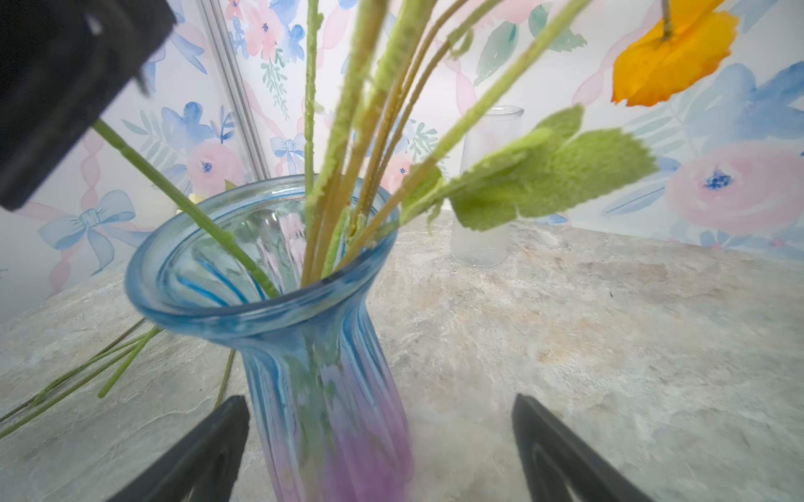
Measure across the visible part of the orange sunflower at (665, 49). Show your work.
Real size ≈ 3.9 cm
Opposite edges: (648, 32), (698, 80)
Size in the image = √((698 − 648)² + (80 − 32)²) = 69 px
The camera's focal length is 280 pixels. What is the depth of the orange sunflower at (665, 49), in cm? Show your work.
Depth = focal length × real size / size in the image = 280 × 3.9 / 69 = 15.8 cm
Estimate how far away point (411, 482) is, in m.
0.225
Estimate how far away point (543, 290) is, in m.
0.381
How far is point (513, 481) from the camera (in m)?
0.221
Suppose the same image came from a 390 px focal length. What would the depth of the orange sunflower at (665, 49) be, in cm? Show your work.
Depth = focal length × real size / size in the image = 390 × 3.9 / 69 = 22.0 cm
